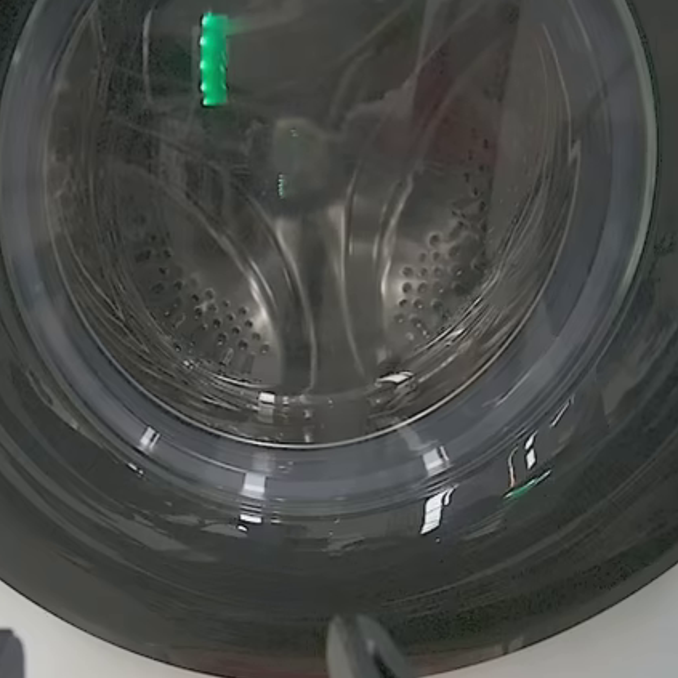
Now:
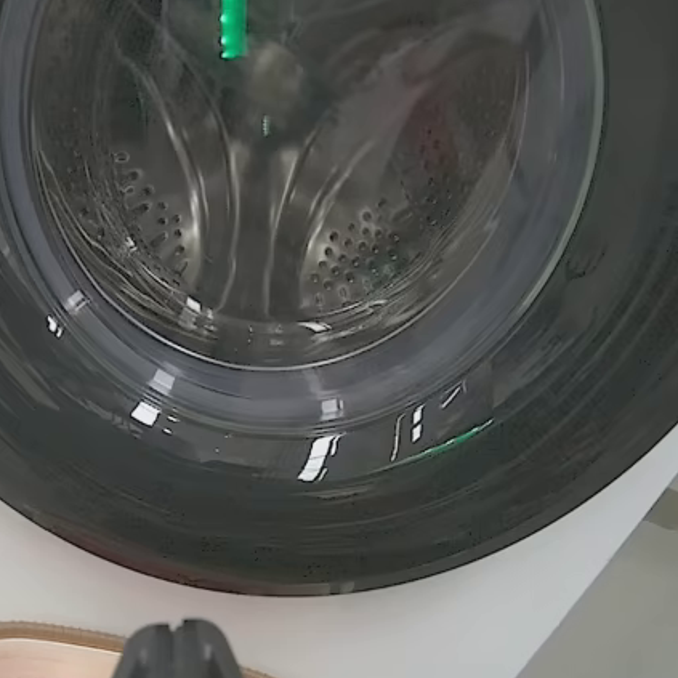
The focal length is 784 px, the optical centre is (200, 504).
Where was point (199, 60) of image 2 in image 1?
[201, 157]
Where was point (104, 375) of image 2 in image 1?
[194, 499]
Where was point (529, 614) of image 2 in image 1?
out of view
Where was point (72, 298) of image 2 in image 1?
[144, 436]
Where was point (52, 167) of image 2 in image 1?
[86, 309]
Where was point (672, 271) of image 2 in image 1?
out of view
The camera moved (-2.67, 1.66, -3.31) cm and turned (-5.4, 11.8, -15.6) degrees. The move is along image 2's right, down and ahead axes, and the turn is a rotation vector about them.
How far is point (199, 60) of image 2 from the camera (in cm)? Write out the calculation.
In image 1: (201, 157)
Lens distortion: too large to triangulate
Depth ≈ 38.7 cm
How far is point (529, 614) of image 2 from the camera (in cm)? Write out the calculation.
In image 1: out of view, so can't triangulate
Depth ≈ 53.5 cm
